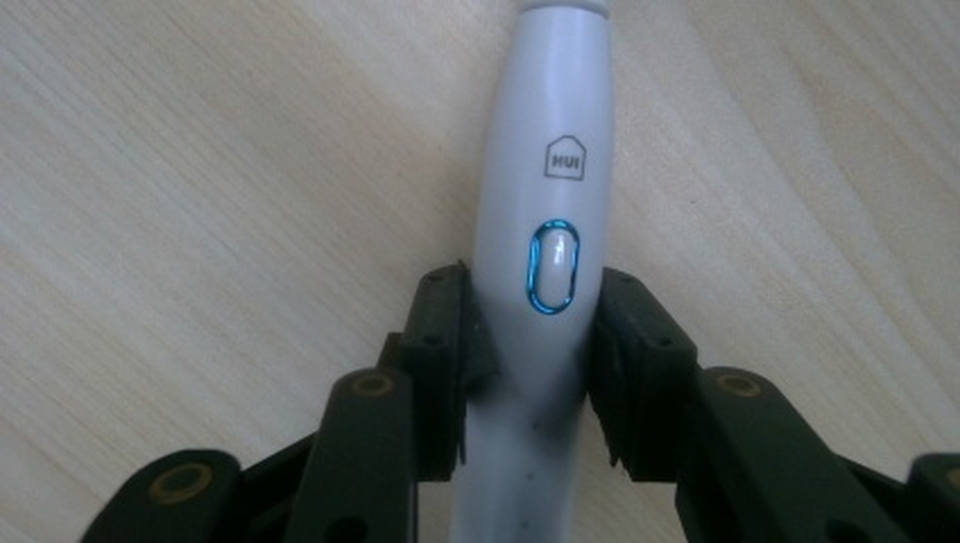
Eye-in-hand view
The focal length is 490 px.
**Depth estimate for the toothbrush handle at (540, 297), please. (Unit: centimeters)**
~8.3 centimeters

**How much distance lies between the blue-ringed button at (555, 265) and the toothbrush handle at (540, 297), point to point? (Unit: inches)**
~0.2 inches

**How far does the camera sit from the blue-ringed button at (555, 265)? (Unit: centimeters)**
~8.2 centimeters

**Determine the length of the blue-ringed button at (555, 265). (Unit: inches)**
~0.6 inches

